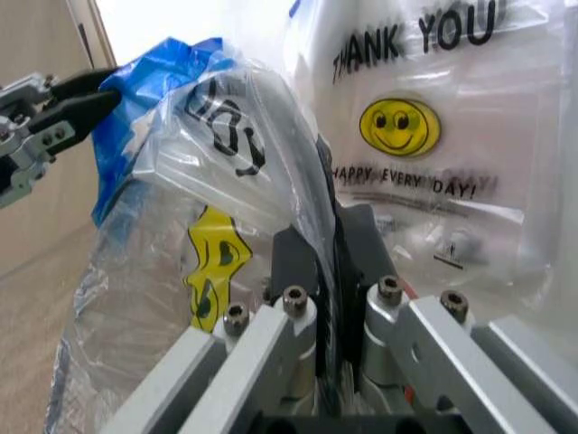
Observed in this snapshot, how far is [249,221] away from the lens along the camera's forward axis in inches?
6.05

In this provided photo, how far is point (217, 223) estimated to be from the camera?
16.7 cm

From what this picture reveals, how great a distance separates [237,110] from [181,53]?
66 millimetres

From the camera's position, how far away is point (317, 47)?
358 millimetres

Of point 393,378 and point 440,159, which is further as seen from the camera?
point 440,159

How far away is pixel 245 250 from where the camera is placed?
15.8cm

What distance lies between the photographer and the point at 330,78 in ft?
1.286

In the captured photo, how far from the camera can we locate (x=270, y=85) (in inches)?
5.18

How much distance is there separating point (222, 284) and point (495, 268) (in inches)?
13.46

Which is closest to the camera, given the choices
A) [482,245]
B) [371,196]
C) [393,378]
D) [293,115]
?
[393,378]

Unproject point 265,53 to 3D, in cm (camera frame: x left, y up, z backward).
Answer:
(3.7, 21.8, -51.8)

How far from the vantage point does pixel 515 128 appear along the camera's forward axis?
298 mm

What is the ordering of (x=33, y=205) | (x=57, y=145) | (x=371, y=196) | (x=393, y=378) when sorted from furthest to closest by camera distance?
(x=33, y=205)
(x=371, y=196)
(x=57, y=145)
(x=393, y=378)

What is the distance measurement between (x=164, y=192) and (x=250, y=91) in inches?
3.15

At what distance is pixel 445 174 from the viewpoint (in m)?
0.365

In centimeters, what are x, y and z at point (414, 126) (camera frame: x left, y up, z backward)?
(-16.4, 9.0, -37.9)

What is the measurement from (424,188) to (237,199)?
1.043 feet

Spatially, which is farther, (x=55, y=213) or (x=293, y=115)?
(x=55, y=213)

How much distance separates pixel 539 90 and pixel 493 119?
4.1 centimetres

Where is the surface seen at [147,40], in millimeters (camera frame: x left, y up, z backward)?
(335, 321, -700)

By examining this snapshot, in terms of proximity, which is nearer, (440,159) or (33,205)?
(440,159)

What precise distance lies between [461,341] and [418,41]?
350mm

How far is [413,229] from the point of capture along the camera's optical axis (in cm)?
42.4
